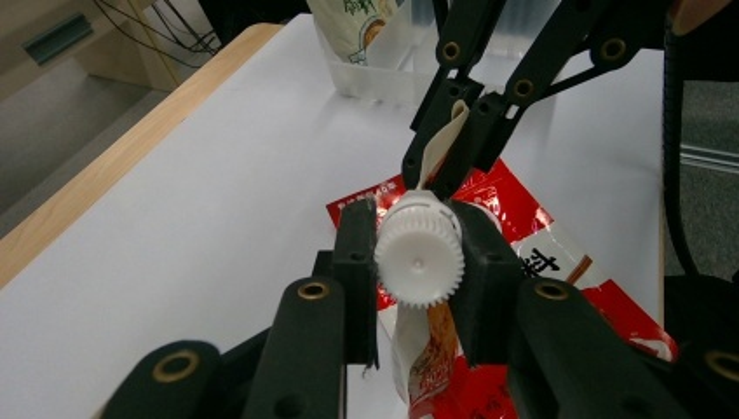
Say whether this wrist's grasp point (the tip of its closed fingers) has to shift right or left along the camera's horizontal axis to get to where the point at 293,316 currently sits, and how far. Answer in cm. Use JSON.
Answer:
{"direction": "left", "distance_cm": 2.3}

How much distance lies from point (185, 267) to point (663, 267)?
0.375 meters

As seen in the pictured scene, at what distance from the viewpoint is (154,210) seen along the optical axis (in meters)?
0.367

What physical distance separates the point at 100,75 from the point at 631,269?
2130 millimetres

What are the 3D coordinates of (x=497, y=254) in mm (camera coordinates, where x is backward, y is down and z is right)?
(-76, 9, 26)

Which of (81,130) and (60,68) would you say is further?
(60,68)

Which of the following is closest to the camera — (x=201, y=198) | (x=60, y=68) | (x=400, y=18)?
(x=201, y=198)

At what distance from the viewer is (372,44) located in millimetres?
399

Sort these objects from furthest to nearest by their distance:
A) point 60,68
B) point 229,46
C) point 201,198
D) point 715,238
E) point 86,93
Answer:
point 60,68, point 86,93, point 715,238, point 229,46, point 201,198

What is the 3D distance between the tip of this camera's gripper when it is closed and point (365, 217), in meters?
0.021

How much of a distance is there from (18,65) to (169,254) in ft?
4.066

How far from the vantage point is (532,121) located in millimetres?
380

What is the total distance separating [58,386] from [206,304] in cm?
11.3

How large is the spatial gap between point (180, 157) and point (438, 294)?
400mm

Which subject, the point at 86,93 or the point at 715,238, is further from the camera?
the point at 86,93

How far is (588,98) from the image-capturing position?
1.284 feet

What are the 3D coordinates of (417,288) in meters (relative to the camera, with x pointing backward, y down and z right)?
(-0.086, 0.018, 0.011)

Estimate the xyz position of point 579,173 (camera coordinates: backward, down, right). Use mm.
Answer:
(-334, -32, 186)

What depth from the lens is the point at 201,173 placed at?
1.283ft

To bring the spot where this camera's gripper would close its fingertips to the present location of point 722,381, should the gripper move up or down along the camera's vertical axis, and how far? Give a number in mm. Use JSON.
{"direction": "down", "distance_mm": 17}

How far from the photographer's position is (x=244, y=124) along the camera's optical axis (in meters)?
0.432

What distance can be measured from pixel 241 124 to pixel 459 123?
36.9cm

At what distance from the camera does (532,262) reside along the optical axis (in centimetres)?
28.1

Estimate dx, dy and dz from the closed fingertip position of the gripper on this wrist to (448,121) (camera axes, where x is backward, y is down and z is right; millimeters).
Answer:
(-6, -35, 15)

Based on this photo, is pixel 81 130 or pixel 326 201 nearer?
pixel 326 201

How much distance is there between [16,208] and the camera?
4.118 feet

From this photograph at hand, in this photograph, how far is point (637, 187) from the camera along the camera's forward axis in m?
0.318
